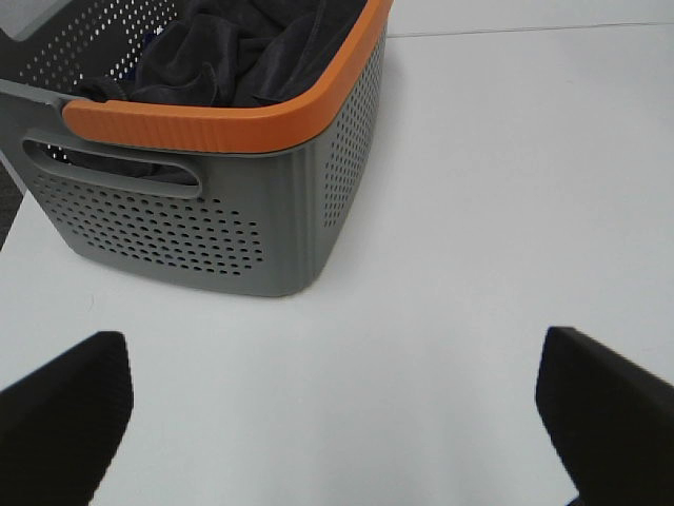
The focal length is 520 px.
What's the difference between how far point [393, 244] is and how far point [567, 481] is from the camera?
5.2 inches
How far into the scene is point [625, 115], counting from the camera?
22.9 inches
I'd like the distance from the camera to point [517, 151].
21.4 inches
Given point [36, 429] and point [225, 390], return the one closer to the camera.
Point [36, 429]
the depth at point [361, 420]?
14.1 inches
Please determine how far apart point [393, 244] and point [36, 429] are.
15.4 inches
